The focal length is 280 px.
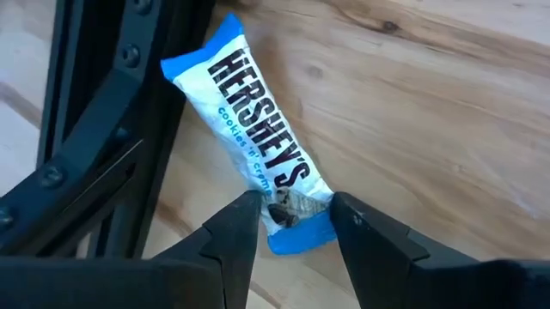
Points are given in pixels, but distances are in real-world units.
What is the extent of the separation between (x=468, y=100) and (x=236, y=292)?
0.083 meters

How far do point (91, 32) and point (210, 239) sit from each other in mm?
122

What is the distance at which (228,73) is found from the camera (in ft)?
0.317

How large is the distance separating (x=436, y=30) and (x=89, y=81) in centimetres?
15.2

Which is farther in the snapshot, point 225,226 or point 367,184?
point 367,184

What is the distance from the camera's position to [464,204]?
0.084 meters

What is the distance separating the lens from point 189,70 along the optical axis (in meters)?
0.096

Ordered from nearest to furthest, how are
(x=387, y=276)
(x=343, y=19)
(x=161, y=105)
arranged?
(x=387, y=276)
(x=343, y=19)
(x=161, y=105)

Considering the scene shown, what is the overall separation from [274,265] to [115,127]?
3.30 inches

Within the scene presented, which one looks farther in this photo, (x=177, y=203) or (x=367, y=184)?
(x=177, y=203)

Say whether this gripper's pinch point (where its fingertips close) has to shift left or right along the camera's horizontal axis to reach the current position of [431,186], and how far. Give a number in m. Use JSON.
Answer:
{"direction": "right", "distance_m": 0.039}

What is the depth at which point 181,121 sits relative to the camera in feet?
0.428

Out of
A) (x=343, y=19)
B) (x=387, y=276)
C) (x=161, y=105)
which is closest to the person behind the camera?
(x=387, y=276)

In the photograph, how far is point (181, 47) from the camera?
0.113m

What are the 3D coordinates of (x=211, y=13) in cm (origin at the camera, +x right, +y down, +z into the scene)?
(-2.7, -6.0, 11.6)

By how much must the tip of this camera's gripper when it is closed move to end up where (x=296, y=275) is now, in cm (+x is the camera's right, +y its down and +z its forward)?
(-0.2, 2.9, 0.4)

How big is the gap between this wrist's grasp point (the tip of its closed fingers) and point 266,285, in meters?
0.041

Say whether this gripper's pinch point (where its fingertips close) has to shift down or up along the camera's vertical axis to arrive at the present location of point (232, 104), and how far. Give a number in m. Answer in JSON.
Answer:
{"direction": "up", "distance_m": 0.038}

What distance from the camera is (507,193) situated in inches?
3.12

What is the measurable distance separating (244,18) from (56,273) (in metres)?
0.103

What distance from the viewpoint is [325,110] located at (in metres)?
0.100

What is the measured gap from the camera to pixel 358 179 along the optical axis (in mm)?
97

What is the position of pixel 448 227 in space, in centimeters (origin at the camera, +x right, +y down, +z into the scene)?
(5.4, 2.2, 8.7)

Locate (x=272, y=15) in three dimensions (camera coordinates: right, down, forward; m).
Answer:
(-0.001, -0.053, 0.104)

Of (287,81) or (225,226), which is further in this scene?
(287,81)

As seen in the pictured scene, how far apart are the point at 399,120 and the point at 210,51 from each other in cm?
6.7

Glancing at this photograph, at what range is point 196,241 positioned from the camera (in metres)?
0.066
